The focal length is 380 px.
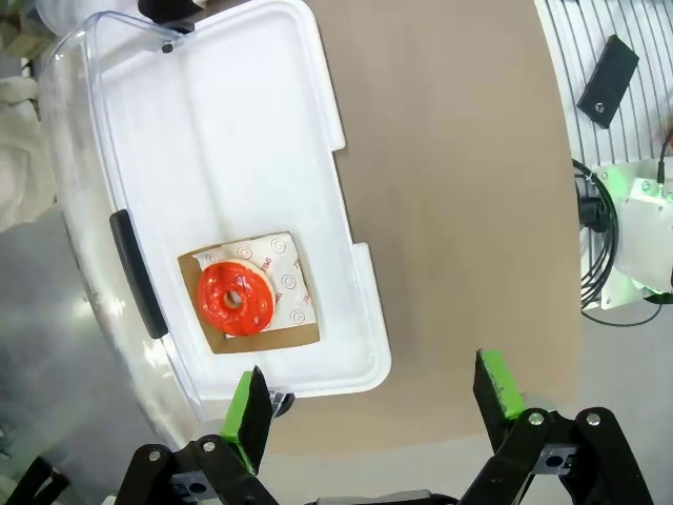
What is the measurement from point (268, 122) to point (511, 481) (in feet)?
1.260

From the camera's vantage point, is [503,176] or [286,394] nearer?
[503,176]

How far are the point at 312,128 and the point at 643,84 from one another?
0.547 meters

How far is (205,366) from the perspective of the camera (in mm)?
484

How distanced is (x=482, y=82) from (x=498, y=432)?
1.168 feet

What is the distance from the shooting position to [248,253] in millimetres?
424

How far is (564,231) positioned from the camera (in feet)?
1.248

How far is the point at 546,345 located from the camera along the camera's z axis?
42.3 cm

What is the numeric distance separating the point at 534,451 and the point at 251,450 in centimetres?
8.3

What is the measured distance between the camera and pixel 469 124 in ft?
1.191

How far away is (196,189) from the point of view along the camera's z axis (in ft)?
1.361

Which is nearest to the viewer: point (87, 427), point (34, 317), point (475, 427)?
point (475, 427)

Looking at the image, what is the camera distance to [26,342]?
1.778 m

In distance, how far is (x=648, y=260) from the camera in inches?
15.77

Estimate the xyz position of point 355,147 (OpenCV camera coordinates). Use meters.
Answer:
(0.021, -0.114, 0.385)

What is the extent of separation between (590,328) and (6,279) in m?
2.661

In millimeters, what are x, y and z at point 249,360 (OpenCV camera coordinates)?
(-106, 128, 454)

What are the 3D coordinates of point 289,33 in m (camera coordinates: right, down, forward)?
(-0.047, -0.232, 0.346)

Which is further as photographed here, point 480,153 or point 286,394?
point 286,394

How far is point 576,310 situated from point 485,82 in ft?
0.959

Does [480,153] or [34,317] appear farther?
[34,317]

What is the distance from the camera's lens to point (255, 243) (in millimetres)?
419

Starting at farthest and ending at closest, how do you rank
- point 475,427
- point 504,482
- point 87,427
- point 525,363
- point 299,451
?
1. point 87,427
2. point 299,451
3. point 475,427
4. point 525,363
5. point 504,482
